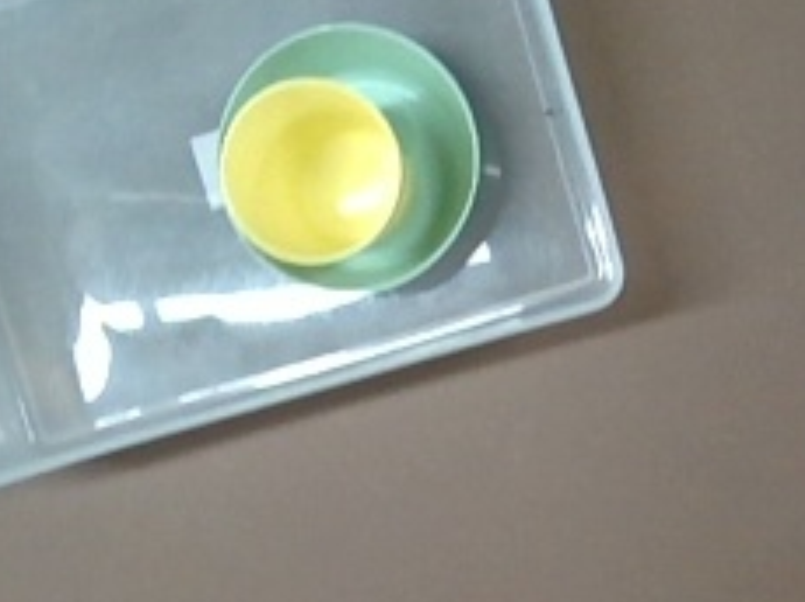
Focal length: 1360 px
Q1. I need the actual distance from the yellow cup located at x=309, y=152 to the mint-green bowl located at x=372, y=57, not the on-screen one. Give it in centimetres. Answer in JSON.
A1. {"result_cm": 6}

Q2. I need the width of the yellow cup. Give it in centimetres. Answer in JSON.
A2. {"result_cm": 8}

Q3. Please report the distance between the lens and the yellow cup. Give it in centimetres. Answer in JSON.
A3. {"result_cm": 57}

